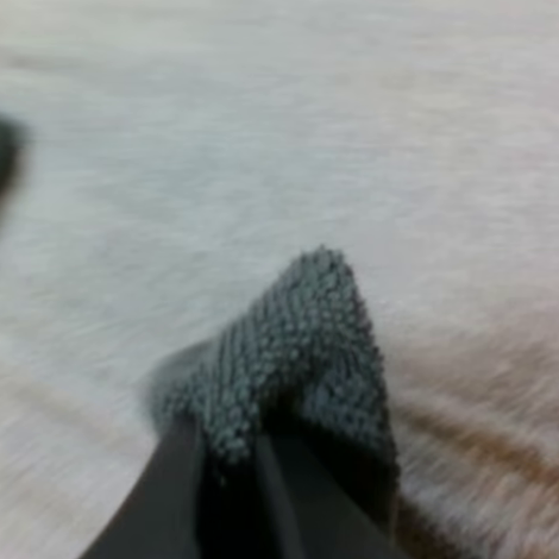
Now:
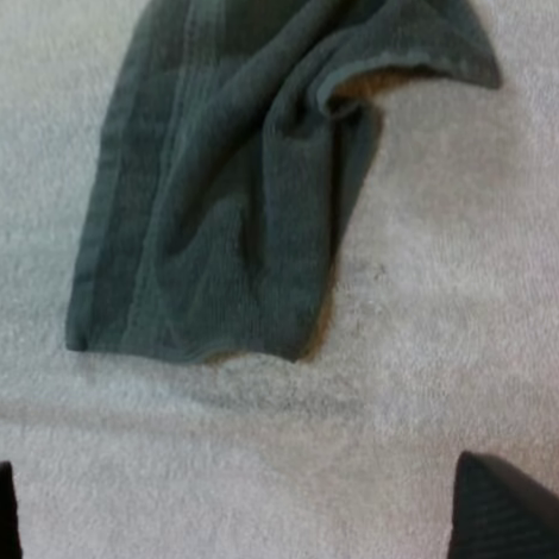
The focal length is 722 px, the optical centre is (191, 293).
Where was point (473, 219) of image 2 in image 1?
out of view
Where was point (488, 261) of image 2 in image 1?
out of view
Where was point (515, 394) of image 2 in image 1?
out of view
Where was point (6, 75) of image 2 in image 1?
[294, 62]
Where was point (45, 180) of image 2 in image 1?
[317, 215]
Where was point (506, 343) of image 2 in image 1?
out of view
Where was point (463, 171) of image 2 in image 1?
out of view
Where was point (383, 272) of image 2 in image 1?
out of view
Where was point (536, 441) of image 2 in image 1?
out of view
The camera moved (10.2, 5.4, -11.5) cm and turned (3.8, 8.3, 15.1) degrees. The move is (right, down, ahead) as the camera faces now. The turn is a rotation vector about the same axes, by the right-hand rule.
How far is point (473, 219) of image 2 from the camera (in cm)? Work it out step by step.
Same point in image 1: out of view, so can't triangulate
Depth ≈ 39.1 cm
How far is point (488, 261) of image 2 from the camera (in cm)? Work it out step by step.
Same point in image 1: out of view, so can't triangulate
Depth ≈ 38.4 cm
